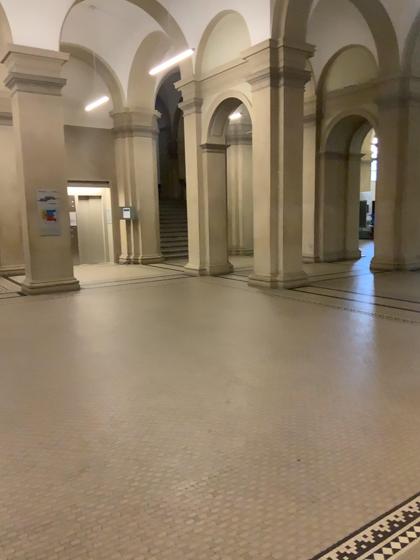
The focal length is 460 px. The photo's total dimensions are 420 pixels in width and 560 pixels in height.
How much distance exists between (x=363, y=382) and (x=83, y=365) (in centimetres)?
271

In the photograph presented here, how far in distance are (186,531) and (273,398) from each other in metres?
1.71

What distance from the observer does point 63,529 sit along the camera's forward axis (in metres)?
2.30

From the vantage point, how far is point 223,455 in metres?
2.96

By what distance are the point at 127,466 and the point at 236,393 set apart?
1332 millimetres

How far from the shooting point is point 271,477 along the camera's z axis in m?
2.70

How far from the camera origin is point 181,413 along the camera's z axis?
3.58m

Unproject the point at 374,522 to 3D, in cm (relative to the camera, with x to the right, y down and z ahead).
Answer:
(81, 122, 228)

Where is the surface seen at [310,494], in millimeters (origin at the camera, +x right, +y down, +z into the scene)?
(553, 1201, 2529)

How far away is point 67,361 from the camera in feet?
15.9

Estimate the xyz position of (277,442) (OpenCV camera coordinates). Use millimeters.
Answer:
(460, 1125, 3107)

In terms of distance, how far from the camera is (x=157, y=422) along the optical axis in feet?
11.3

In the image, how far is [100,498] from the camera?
2.53 metres

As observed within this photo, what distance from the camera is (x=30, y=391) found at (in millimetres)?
4062

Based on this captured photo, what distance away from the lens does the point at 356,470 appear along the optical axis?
2.75 metres
